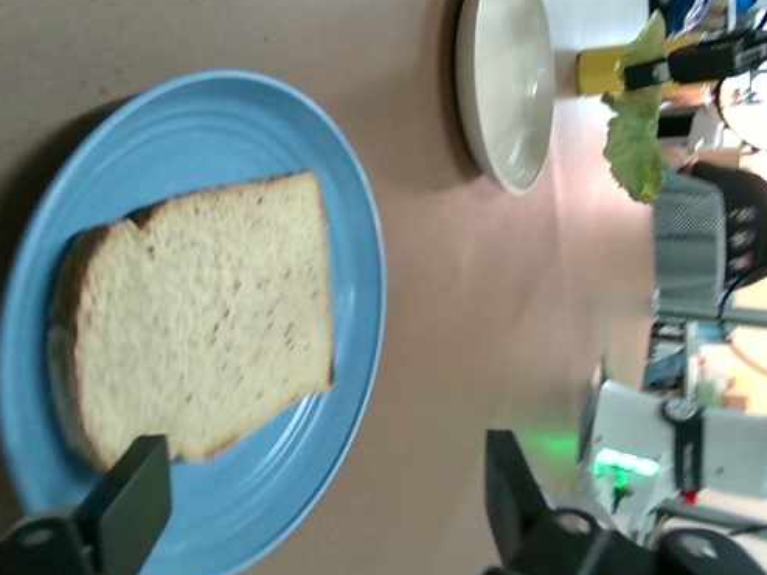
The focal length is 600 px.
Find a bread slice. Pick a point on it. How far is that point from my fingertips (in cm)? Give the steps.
Where the fingertips would meet: pixel (330, 451), depth ≈ 16.4 cm
Bread slice: pixel (193, 330), depth ≈ 22.5 cm
Forward = object depth − fingertip depth = 22.5 − 16.4 = 6.1 cm
Right of the fingertips ≈ -5.5 cm
Down from the fingertips ≈ -2.3 cm
Distance = √(forward² + right² + down²) = √(6.1² + (-5.5)² + (-2.3)²) = 8.5 cm
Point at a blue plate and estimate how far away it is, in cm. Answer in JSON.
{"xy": [202, 131], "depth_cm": 24.3}
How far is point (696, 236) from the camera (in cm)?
191.4
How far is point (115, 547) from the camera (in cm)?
11.9
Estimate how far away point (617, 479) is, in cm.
84.1
